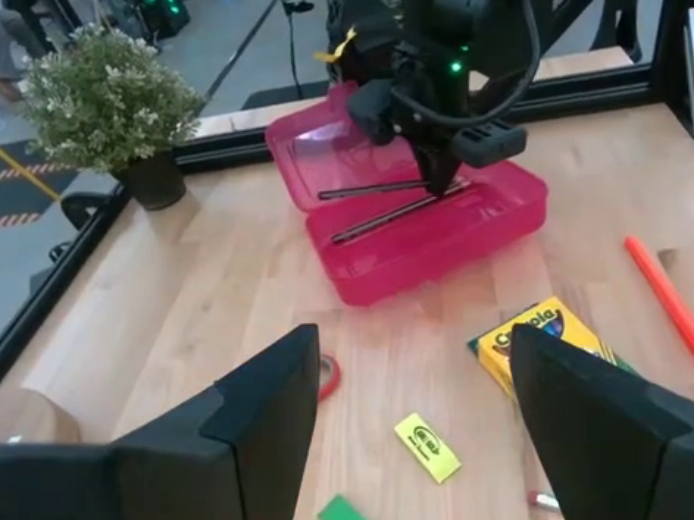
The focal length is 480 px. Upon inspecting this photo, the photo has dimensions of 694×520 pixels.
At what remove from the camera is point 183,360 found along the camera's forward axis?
44.7 cm

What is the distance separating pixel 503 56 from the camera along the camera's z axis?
0.32 metres

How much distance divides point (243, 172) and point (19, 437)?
408mm

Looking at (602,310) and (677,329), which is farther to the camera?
(602,310)

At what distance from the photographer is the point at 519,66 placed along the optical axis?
321 mm

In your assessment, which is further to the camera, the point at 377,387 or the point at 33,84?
the point at 33,84

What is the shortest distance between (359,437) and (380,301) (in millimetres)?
130

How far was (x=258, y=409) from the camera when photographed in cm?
6.9

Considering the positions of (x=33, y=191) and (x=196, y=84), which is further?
(x=196, y=84)

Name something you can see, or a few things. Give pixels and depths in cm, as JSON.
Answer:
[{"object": "erasers", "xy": [427, 445], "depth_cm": 32.1}]

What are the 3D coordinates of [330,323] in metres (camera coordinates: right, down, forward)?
(-0.015, 0.058, 0.434)

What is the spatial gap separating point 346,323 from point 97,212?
0.42m

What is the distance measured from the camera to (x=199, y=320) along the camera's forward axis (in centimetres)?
47.9

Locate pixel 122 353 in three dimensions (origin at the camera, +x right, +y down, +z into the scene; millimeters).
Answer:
(-218, 91, 475)

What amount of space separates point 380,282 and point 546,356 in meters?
0.32

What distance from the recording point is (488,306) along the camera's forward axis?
401mm

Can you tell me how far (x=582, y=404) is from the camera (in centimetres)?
7.4

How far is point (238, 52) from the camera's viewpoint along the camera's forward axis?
358.7 cm
